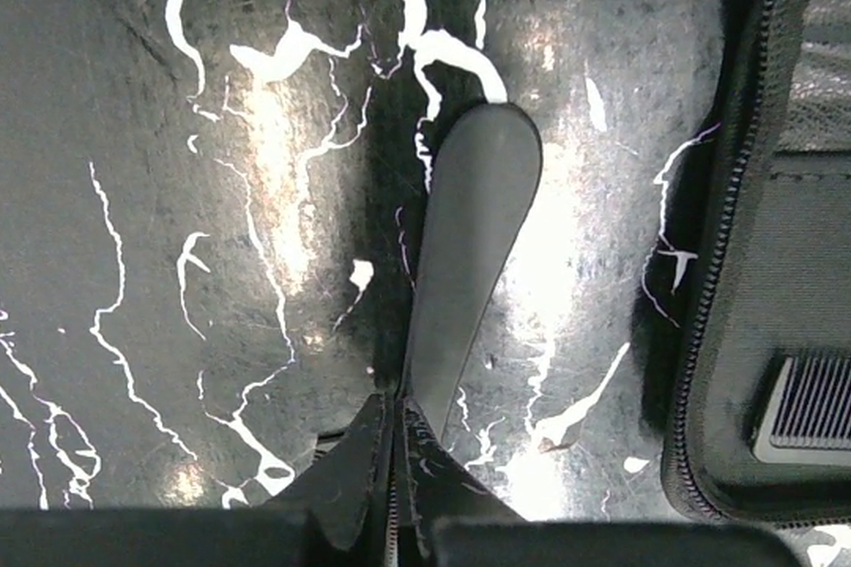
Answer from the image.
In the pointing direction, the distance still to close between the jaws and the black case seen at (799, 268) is 0.3 inches.
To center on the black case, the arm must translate right.
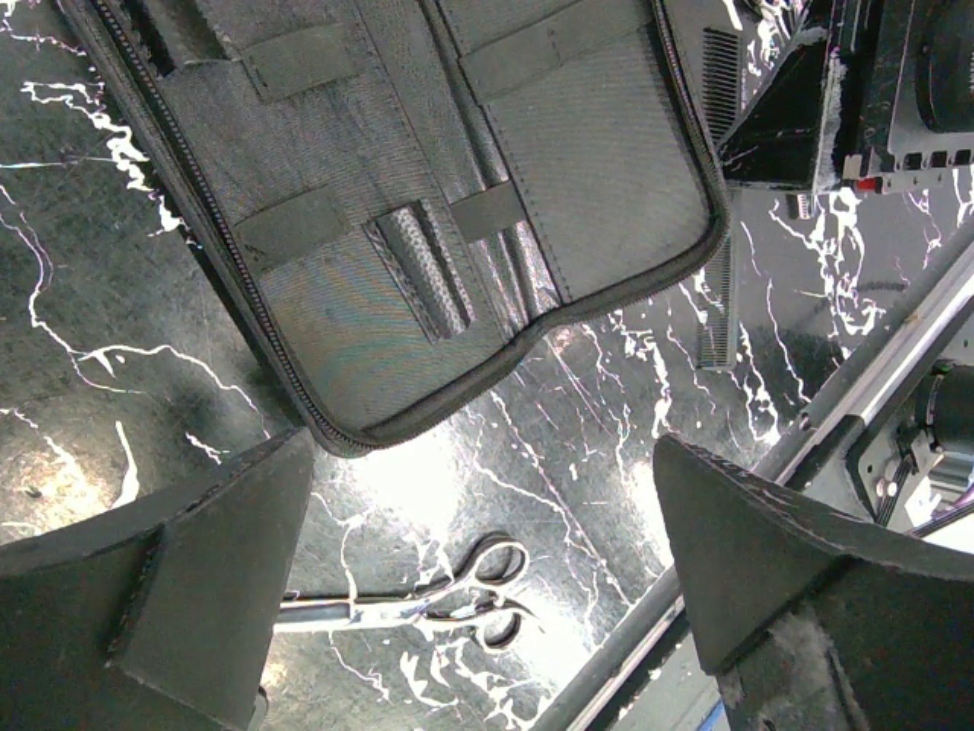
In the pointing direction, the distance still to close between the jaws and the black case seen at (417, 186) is 4.9 inches.
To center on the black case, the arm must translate left.
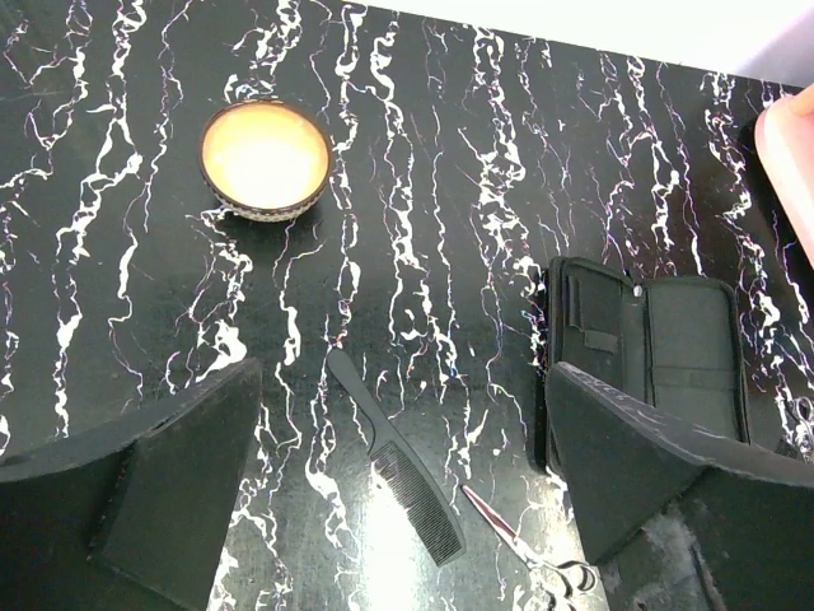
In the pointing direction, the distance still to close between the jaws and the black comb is 3.7 inches.
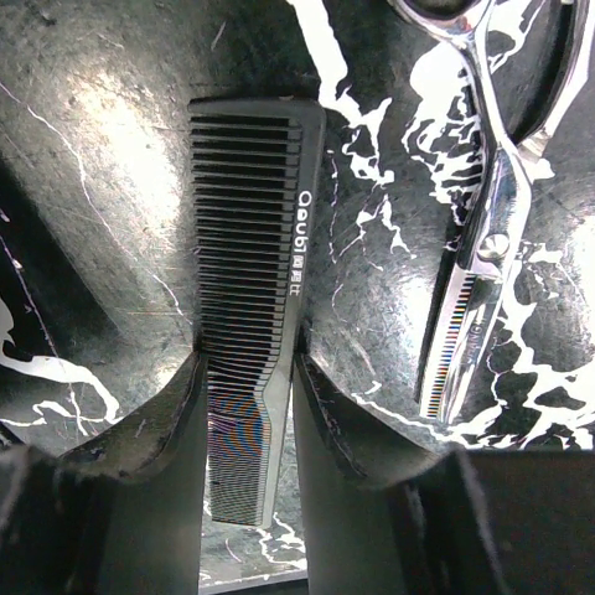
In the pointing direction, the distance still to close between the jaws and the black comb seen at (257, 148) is 0.5 inches.
